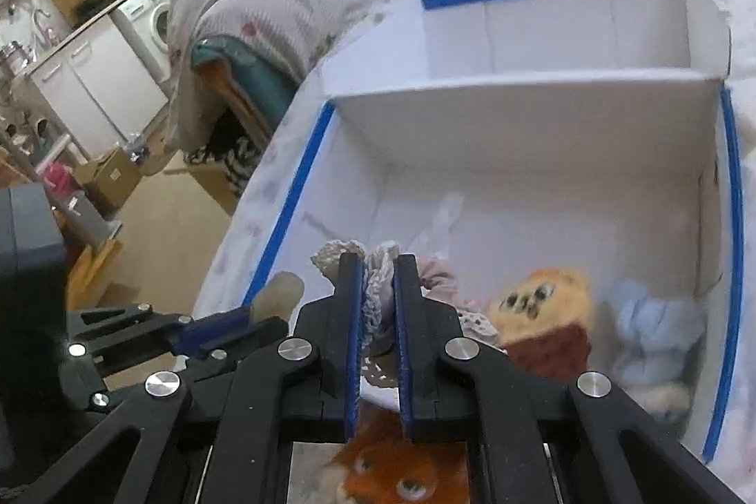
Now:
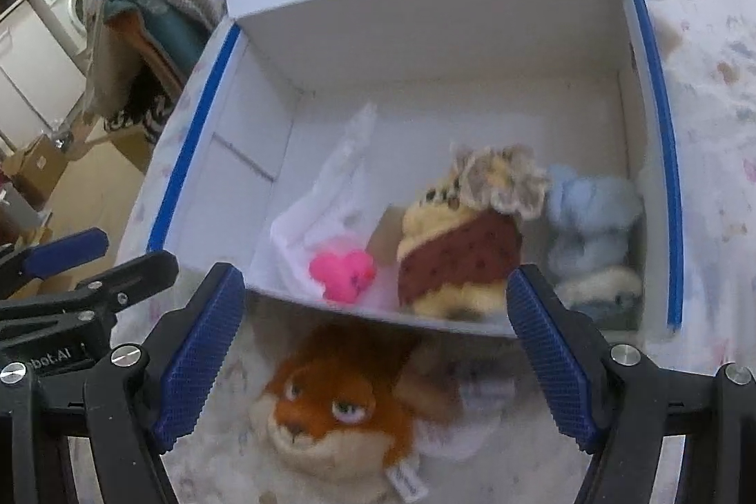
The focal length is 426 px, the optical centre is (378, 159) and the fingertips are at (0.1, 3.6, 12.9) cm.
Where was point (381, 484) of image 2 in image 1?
out of view
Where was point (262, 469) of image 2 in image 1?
out of view
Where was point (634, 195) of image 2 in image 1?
[698, 315]
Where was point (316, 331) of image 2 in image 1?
[391, 414]
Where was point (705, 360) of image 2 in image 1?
[736, 464]
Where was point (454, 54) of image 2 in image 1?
[544, 152]
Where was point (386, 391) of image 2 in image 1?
[449, 474]
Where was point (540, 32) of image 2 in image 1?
[629, 139]
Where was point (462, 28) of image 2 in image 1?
[554, 131]
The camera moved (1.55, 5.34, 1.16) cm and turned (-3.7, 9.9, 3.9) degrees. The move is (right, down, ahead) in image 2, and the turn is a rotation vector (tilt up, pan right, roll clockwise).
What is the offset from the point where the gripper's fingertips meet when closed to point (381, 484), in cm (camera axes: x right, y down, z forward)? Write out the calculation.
Match in image 1: out of view, so can't triangulate
Estimated depth: about 22.0 cm
Right of the camera: about 0.2 cm
Down from the camera: about 21.3 cm
Offset = (right, down, depth) - fingertips = (0.2, 21.3, 22.0) - (0.1, 3.6, 12.9) = (0.1, 17.7, 9.1) cm
Between the fingers? no
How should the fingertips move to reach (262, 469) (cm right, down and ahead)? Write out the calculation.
Match in image 1: out of view, so can't triangulate
Estimated depth: about 24.3 cm
Right of the camera: about -8.5 cm
Down from the camera: about 22.7 cm
Offset = (right, down, depth) - fingertips = (-8.5, 22.7, 24.3) - (0.1, 3.6, 12.9) = (-8.6, 19.1, 11.4) cm
Between the fingers? no
